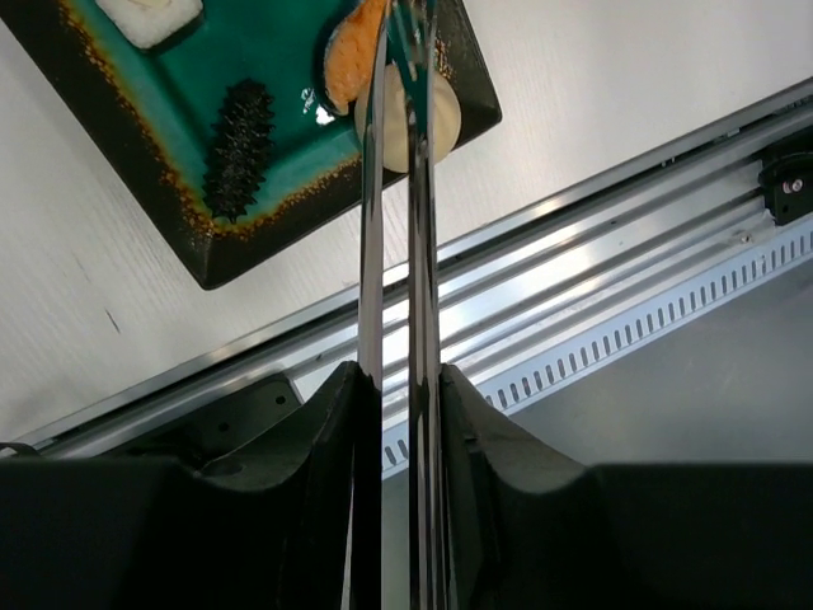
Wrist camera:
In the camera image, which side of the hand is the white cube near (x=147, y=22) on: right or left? left
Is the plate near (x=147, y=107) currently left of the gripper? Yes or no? Yes
